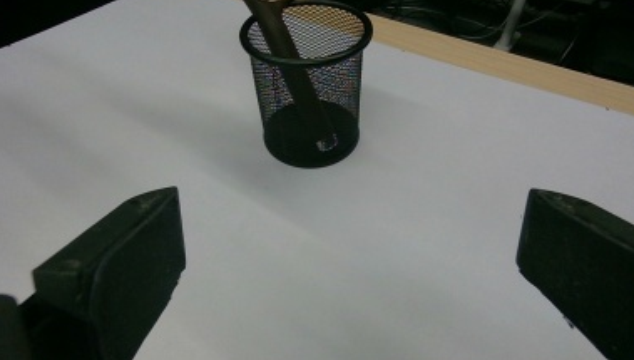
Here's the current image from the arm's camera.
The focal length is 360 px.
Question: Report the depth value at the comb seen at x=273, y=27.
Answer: Around 0.248 meters.

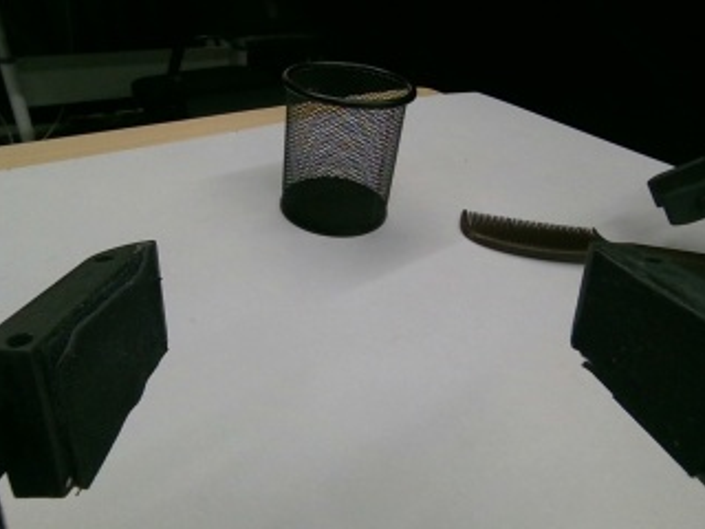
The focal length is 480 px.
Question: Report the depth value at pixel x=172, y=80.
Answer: Around 1.002 meters.

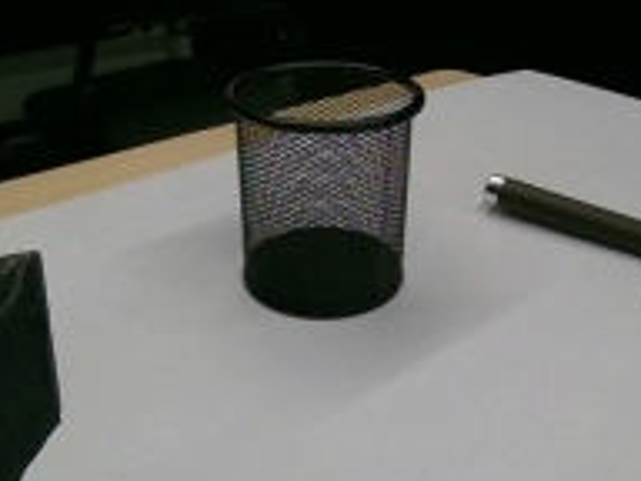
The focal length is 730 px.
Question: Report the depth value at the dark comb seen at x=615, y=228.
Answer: Around 0.399 meters.

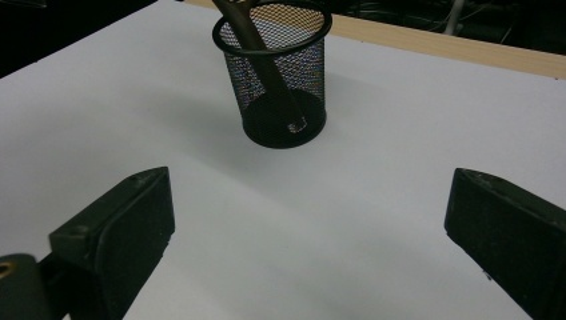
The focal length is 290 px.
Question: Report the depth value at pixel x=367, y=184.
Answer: Around 0.230 meters.

